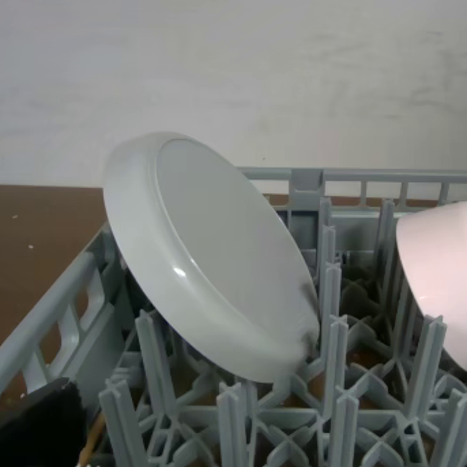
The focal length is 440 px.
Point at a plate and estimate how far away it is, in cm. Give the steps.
Position in the image: (217, 260)
Edge pixels: (130, 141), (295, 372)
Apparent size = sqrt((295 - 130)^2 + (372 - 141)^2) = 284 px
True size: about 16.5 cm
Distance from the camera = focal length * true size / apparent size = 440 * 16.5 / 284 = 25.6 cm
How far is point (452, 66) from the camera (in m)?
0.54
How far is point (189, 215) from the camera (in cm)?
23.8
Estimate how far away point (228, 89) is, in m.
0.57
